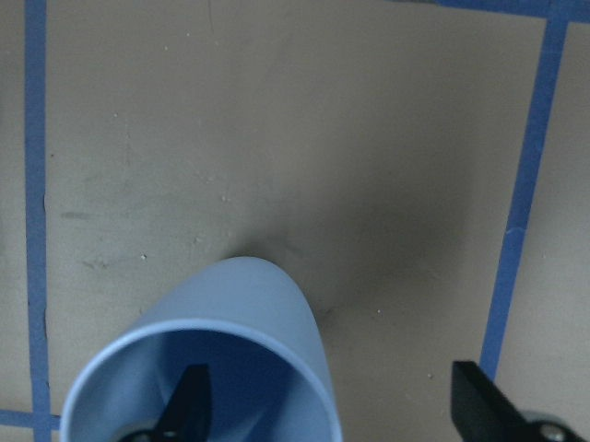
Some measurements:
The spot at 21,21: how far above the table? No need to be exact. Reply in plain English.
Relative to the table, the height of the spot at 21,21 is 0 cm.
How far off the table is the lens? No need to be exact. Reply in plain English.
The lens's height over the table is 21 cm.
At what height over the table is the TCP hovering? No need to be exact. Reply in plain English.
The tool tip's height over the table is 6 cm.
